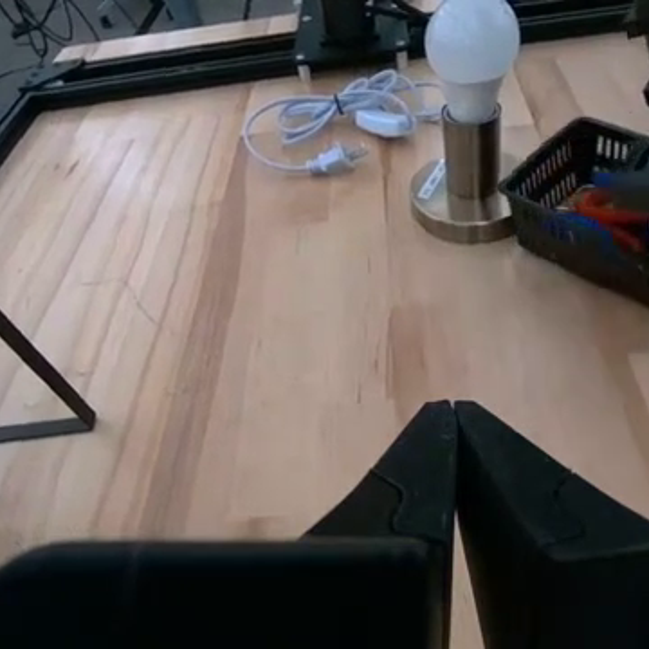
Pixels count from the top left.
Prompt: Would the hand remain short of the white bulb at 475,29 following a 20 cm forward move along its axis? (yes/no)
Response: Yes.

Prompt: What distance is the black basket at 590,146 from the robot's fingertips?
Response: 36.7 cm.

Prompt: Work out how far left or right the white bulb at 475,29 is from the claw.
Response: Right 3.3 cm.

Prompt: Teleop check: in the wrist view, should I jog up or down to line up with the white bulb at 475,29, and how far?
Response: Up 10.6 cm.

